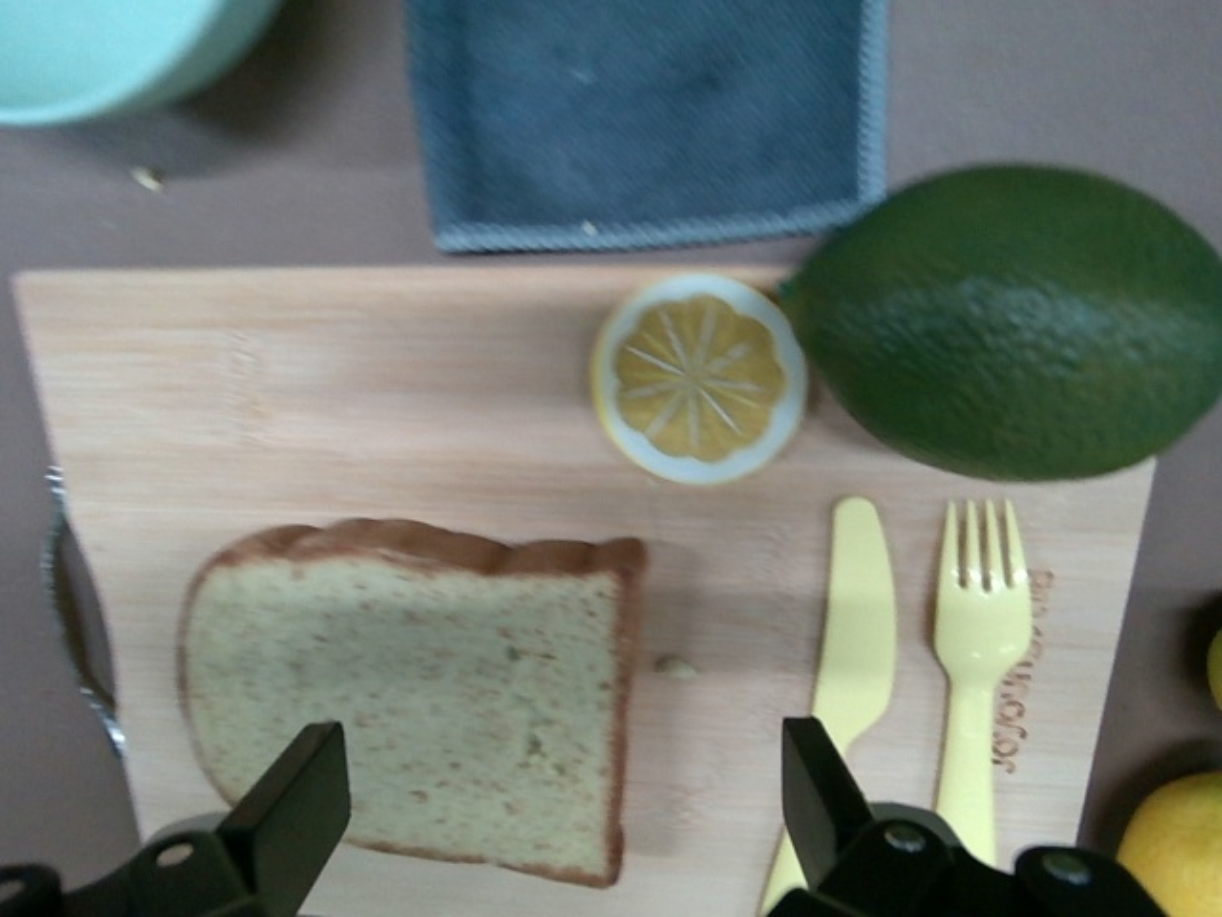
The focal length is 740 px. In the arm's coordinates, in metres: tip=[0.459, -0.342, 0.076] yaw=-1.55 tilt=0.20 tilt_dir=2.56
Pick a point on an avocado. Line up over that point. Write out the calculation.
Avocado: pixel (993, 318)
Spot straight below the gripper: (596, 620)
Offset right in the image ≈ 0.082 m
Offset up in the image ≈ 0.089 m
Image right, in the arm's axes = (cos(yaw), sin(yaw)) = (cos(-1.55), sin(-1.55)) = (0.021, -1.000)
Image up, in the arm's axes = (-sin(yaw), cos(yaw)) = (1.000, 0.021)
Move = offset right × image right + offset up × image up = 0.082 × (0.021, -1.000) + 0.089 × (1.000, 0.021) = (0.091, -0.080) m
New position = tip + move = (0.459, -0.342) + (0.091, -0.080) = (0.550, -0.422) m
Length of the move = √(0.091² + (-0.080)²) = 0.121 m
Lined up before moving (within 0.02 m)? 0.121 ≥ 0.02, so no
